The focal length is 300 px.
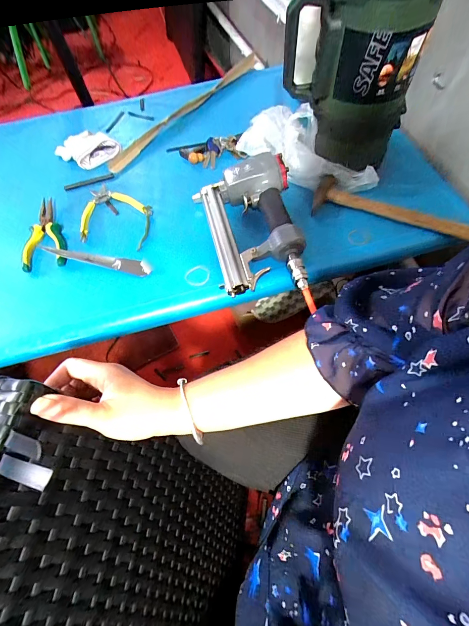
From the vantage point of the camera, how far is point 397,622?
0.17m

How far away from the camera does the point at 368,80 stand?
41.2 centimetres

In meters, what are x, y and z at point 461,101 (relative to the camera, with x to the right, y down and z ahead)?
(0.381, -0.356, 0.502)

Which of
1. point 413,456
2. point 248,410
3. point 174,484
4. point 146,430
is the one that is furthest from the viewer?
point 174,484

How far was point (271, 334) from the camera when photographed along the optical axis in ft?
3.44

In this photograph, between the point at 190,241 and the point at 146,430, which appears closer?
the point at 146,430

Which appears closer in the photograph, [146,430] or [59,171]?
[146,430]

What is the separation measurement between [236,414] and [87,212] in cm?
46.3

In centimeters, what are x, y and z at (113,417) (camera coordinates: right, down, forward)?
(-10.7, 9.3, 26.2)

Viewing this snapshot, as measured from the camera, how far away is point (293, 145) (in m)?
0.56

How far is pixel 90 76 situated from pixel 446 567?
2619mm

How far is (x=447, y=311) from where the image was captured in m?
0.21

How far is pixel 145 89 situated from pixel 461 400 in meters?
2.61

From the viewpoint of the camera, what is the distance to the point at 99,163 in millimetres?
614

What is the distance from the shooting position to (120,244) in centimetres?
51.9

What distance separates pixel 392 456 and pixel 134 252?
0.46 meters

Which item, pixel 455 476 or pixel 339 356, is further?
pixel 339 356

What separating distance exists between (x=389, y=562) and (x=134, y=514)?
276 mm

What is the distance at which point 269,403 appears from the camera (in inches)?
12.72

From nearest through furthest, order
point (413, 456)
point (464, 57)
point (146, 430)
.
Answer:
point (413, 456)
point (146, 430)
point (464, 57)

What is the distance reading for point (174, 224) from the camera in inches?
21.44

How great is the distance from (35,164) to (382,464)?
30.43 inches

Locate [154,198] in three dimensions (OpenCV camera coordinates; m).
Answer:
(-0.154, -0.222, 0.576)
